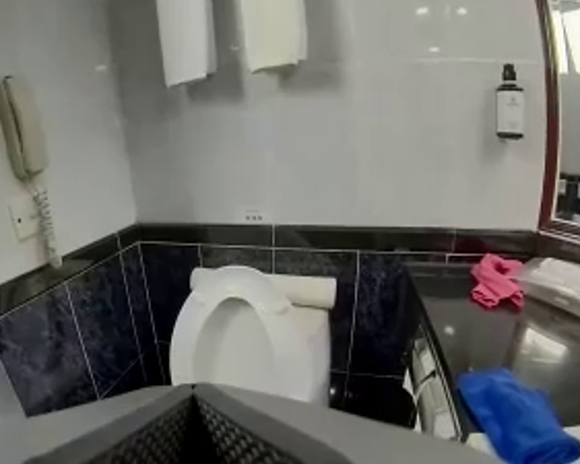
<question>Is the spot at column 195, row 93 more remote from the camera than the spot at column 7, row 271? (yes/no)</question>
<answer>Yes</answer>
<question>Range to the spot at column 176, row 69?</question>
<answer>~68.1 centimeters</answer>
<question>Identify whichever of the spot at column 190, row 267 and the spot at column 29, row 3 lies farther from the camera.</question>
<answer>The spot at column 190, row 267</answer>
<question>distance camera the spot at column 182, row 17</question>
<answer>~64.3 centimeters</answer>
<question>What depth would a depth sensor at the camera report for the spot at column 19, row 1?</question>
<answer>~42.4 centimeters</answer>
